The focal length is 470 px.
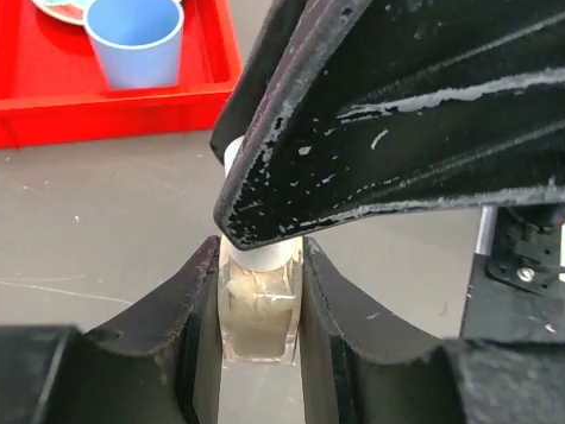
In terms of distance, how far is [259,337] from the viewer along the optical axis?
116 millimetres

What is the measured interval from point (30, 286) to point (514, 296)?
45.2cm

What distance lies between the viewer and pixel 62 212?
0.443 metres

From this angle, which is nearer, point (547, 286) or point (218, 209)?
point (218, 209)

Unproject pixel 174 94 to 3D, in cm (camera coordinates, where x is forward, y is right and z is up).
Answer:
(43.2, -10.3, 11.2)

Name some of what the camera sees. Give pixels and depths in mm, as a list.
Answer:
- bottle (258,324): 112 mm

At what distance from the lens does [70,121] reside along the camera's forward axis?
445mm

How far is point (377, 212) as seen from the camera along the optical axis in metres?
0.088

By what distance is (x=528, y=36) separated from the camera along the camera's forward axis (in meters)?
0.061

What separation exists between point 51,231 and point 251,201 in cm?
40.8

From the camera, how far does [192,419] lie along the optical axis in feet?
0.267

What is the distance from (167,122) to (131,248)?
0.458 ft

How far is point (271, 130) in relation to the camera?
0.236ft

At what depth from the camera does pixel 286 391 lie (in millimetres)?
392

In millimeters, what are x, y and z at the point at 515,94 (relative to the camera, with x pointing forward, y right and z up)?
(68, 34, 17)

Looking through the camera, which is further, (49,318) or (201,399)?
(49,318)

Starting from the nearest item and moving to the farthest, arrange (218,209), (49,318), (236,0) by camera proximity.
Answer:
(218,209)
(49,318)
(236,0)

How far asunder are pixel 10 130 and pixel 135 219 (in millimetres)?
151
